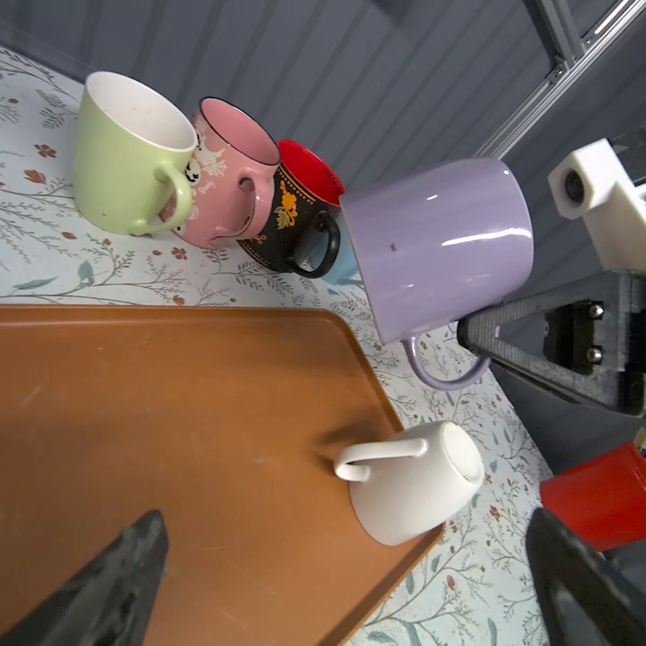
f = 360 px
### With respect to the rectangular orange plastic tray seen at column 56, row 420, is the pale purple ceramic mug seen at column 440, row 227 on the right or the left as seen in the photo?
right

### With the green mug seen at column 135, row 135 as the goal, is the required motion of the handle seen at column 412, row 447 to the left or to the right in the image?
left

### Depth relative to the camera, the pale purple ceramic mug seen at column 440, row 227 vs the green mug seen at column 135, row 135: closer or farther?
closer

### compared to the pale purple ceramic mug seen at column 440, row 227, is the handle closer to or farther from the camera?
farther

